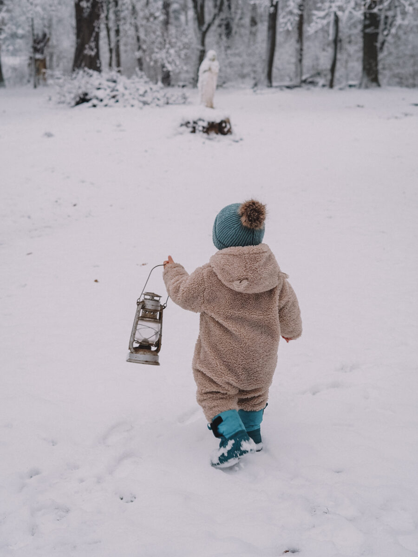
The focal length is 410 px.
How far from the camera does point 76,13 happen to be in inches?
601

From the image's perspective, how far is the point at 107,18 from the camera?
814 inches

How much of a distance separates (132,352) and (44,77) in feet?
91.7

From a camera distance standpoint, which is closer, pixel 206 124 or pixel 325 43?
pixel 206 124

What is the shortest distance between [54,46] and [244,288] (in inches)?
1421

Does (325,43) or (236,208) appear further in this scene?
(325,43)

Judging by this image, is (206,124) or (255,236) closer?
(255,236)

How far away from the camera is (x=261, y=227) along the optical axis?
211cm

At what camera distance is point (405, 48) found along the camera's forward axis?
2552 centimetres

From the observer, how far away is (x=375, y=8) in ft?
60.1

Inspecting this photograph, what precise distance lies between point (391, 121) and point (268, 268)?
13713 millimetres

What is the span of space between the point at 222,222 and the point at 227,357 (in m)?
0.73

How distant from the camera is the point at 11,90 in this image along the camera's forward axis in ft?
69.6

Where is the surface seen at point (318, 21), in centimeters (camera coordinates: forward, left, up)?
(1959, -522, 1230)

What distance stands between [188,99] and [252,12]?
55.5 feet

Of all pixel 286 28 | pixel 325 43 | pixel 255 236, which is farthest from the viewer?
pixel 325 43

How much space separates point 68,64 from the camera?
33.8 meters

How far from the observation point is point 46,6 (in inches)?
905

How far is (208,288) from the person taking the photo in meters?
2.18

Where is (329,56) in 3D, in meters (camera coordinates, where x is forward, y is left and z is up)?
(28.89, -8.45, 15.61)

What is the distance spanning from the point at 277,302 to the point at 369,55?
864 inches

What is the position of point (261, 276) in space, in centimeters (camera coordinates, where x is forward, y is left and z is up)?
(207, -27, 1)

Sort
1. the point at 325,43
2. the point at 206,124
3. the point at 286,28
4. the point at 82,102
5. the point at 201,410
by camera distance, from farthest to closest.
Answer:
the point at 325,43 → the point at 286,28 → the point at 82,102 → the point at 206,124 → the point at 201,410
